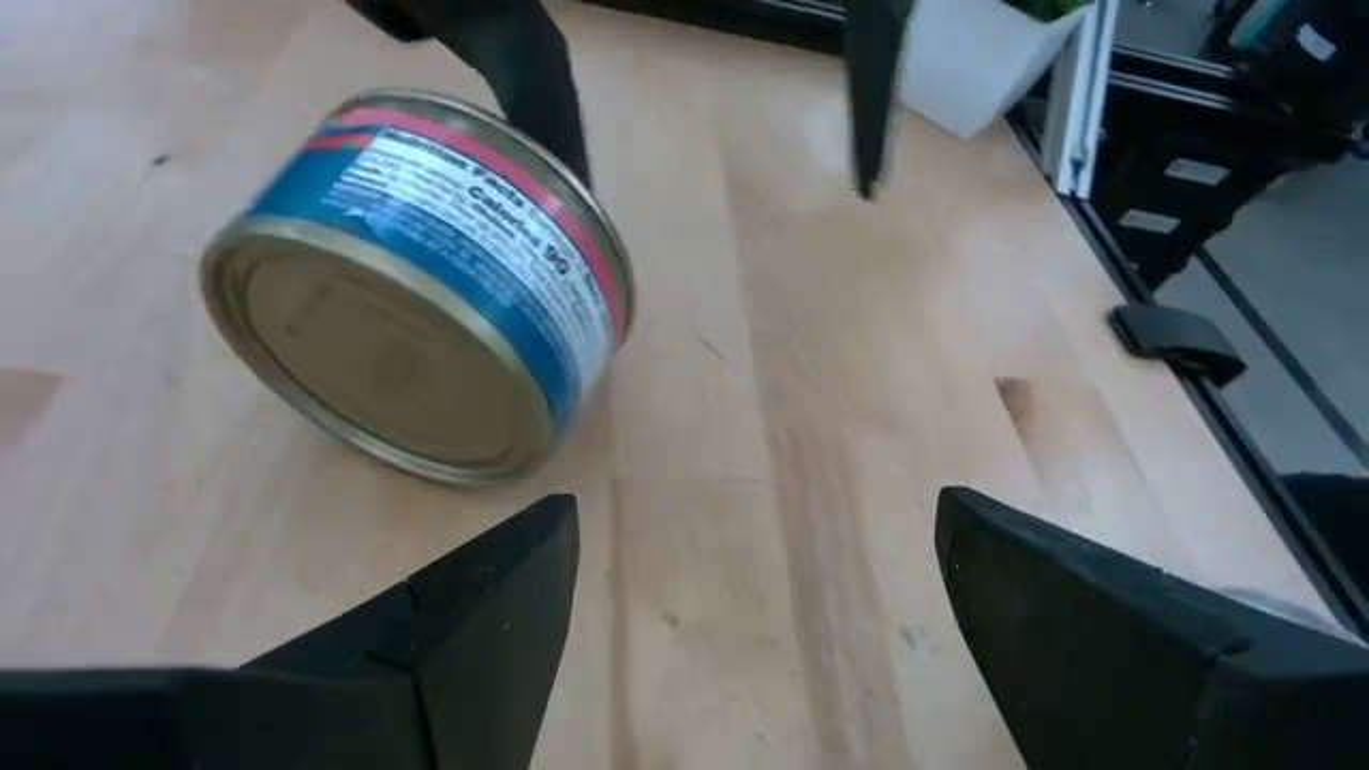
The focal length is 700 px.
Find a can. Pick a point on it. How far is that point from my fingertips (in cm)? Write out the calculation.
Where the fingertips would meet: at (754, 513), depth: about 11.0 cm
Can: at (416, 276), depth: about 12.3 cm
Ahead = object depth - fingertip depth = 12.3 - 11.0 = 1.3 cm
Right of the fingertips: about -5.9 cm
Down from the fingertips: about -4.0 cm
Distance = sqrt(ahead^2 + right^2 + down^2) = sqrt(1.3^2 + (-5.9)^2 + (-4.0)^2) = 7.2 cm
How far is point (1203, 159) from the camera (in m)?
0.47
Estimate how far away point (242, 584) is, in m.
0.15
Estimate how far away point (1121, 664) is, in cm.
6.6
